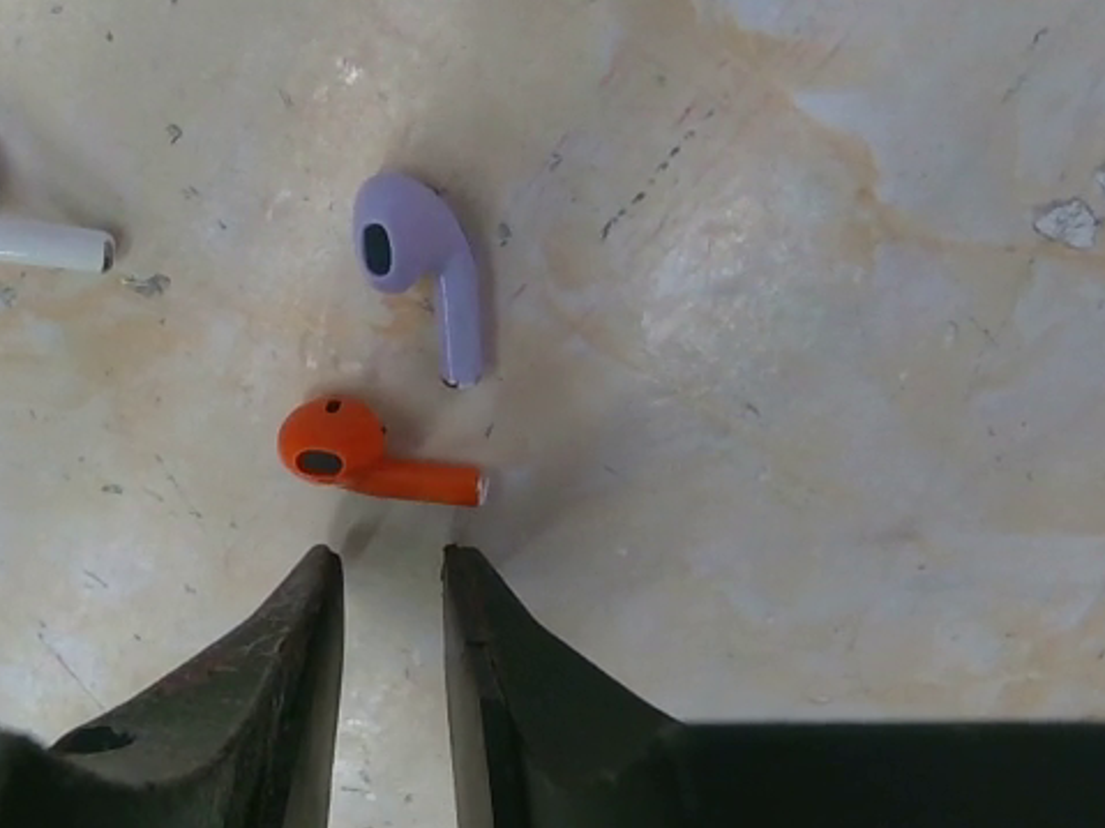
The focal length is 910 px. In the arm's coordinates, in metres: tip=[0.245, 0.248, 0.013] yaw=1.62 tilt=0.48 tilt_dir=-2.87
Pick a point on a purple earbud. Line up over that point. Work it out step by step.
Purple earbud: pixel (407, 229)
Spot straight below the gripper: (398, 554)
Offset right in the image ≈ 0.003 m
Offset up in the image ≈ 0.056 m
Image right, in the arm's axes = (cos(yaw), sin(yaw)) = (cos(1.62), sin(1.62)) = (-0.049, 0.999)
Image up, in the arm's axes = (-sin(yaw), cos(yaw)) = (-0.999, -0.049)
Move = offset right · image right + offset up · image up = 0.003 · (-0.049, 0.999) + 0.056 · (-0.999, -0.049) = (-0.056, 0.000) m
Goal = tip + move = (0.245, 0.248) + (-0.056, 0.000) = (0.189, 0.248) m
Length of the move = √((-0.056)² + 0.000²) = 0.056 m
Lined up to begin with (within 0.02 m)? 0.056 ≥ 0.02, so no
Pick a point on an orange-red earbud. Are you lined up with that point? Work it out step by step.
Orange-red earbud: pixel (331, 441)
Spot straight below the gripper: (398, 554)
Offset right in the image ≈ -0.009 m
Offset up in the image ≈ 0.023 m
Image right, in the arm's axes = (cos(yaw), sin(yaw)) = (cos(1.62), sin(1.62)) = (-0.049, 0.999)
Image up, in the arm's axes = (-sin(yaw), cos(yaw)) = (-0.999, -0.049)
Move = offset right · image right + offset up · image up = -0.009 · (-0.049, 0.999) + 0.023 · (-0.999, -0.049) = (-0.023, -0.010) m
Goal = tip + move = (0.245, 0.248) + (-0.023, -0.010) = (0.222, 0.238) m
Length of the move = √((-0.023)² + (-0.010)²) = 0.025 m
Lined up (within 0.02 m)? 0.025 ≥ 0.02, so no
